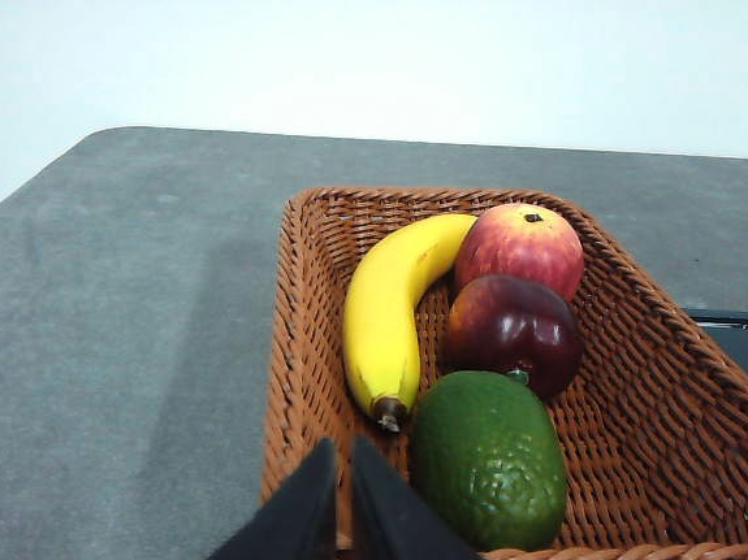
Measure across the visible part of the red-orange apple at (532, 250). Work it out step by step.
Real size ≈ 6.5 cm
Opposite edges: (462, 244), (583, 255)
Size in pixels = √((583 - 462)² + (255 - 244)²) = 121 px
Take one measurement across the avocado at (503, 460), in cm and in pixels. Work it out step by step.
Real size ≈ 5.4 cm
Opposite edges: (410, 460), (563, 460)
Size in pixels = 563 - 410 = 153 px
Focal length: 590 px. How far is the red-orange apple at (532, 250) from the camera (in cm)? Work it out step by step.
Distance from the camera = focal length · real size / size in pixels = 590 · 6.5 / 121 = 31.7 cm
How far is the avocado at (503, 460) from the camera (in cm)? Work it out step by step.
Distance from the camera = focal length · real size / size in pixels = 590 · 5.4 / 153 = 20.8 cm
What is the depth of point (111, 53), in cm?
65.7
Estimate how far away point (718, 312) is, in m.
0.397
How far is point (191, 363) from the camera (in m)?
0.329
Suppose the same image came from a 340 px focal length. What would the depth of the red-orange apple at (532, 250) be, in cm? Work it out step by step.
Distance from the camera = focal length · real size / size in pixels = 340 · 6.5 / 121 = 18.3 cm
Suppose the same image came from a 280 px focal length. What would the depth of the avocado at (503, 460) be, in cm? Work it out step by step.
Distance from the camera = focal length · real size / size in pixels = 280 · 5.4 / 153 = 9.9 cm
